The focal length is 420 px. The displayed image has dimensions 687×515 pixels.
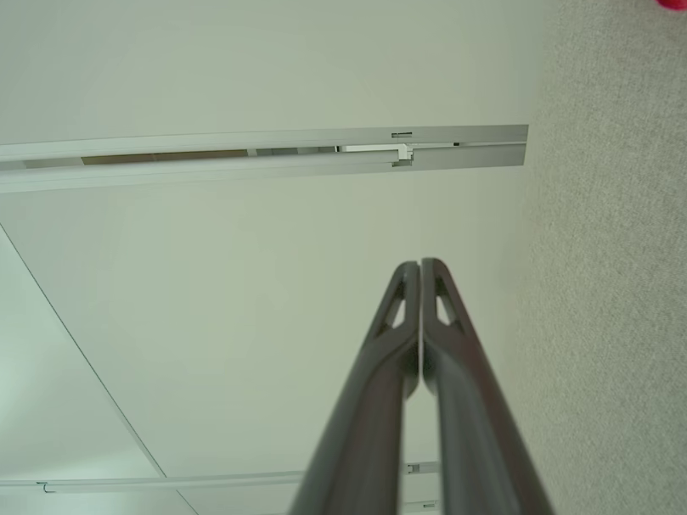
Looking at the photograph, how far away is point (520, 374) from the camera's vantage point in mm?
430

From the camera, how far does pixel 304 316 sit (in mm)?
967

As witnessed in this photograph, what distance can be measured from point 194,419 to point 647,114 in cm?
126.1

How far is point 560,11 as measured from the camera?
0.29 m

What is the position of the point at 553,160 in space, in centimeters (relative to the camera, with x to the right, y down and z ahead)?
(16.7, -7.7, 31.0)

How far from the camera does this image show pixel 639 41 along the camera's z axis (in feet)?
0.61

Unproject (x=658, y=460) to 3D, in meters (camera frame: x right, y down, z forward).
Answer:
(0.160, 0.105, 0.194)

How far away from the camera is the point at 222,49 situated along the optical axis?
0.66 meters

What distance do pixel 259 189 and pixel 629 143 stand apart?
661 mm

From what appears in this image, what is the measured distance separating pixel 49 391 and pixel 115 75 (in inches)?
33.94

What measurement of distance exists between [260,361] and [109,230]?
43.9cm

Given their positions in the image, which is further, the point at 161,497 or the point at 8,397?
the point at 161,497

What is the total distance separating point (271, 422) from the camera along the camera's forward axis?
1207mm

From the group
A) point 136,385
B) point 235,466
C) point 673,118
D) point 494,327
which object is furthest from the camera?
point 235,466

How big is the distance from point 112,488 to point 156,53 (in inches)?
53.86

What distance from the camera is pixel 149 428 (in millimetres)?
1240

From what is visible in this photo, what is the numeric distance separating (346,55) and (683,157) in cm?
57.5

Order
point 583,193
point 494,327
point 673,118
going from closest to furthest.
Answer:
point 673,118
point 583,193
point 494,327

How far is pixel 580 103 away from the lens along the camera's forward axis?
25.5 centimetres

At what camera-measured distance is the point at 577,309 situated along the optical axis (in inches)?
10.77

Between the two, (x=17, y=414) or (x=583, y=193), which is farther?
(x=17, y=414)

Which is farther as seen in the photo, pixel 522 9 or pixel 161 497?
pixel 161 497

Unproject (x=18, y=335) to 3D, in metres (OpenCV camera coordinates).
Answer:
(-0.725, 0.175, 1.042)
